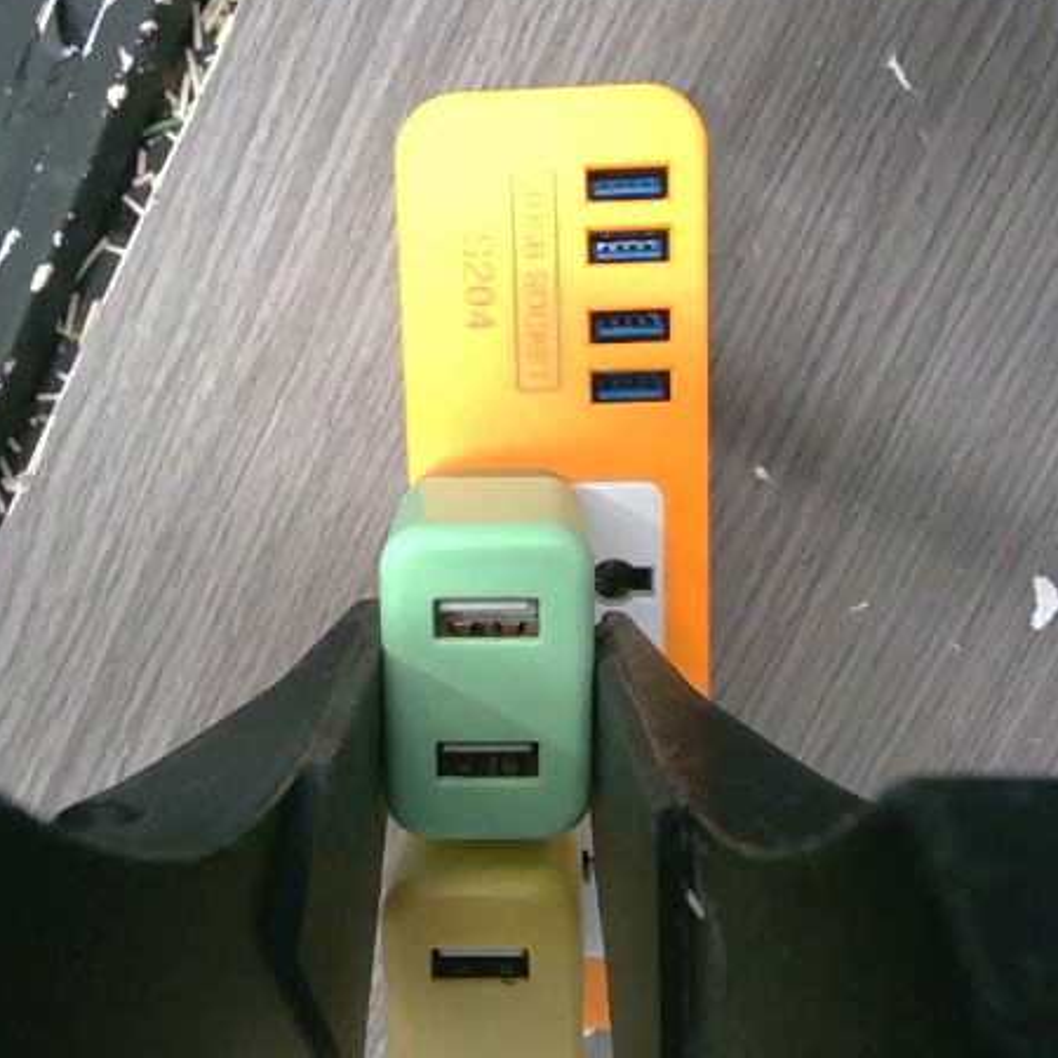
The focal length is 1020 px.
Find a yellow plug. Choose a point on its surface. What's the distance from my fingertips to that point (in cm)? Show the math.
Where the fingertips would meet: at (486, 630), depth ≈ 14.9 cm
Yellow plug: at (480, 911), depth ≈ 12.6 cm
Forward = object depth - fingertip depth = 12.6 - 14.9 = -2.3 cm
Right of the fingertips ≈ 0.0 cm
Down from the fingertips ≈ 3.2 cm
Distance = √(forward² + right² + down²) = √((-2.3)² + 0.0² + 3.2²) = 3.9 cm
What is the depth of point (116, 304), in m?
0.192
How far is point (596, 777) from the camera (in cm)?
13.1
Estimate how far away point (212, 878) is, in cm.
6.2
